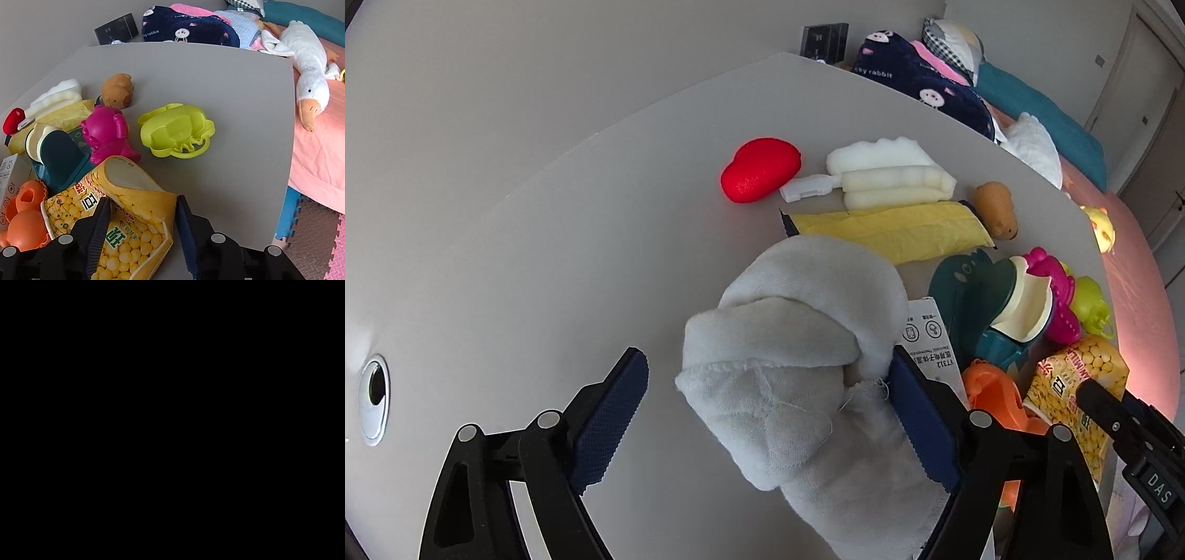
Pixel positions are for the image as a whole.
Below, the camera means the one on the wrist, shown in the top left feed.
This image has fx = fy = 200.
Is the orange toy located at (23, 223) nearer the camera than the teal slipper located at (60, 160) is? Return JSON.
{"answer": true}
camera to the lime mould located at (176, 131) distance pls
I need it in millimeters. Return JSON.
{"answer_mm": 141}
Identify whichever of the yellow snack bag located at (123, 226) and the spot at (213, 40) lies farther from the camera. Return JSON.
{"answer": "spot at (213, 40)"}
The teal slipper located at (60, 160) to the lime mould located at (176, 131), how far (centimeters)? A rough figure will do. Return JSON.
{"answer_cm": 10}
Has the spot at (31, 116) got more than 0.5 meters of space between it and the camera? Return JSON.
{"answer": false}
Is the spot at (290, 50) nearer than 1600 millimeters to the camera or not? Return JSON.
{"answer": true}
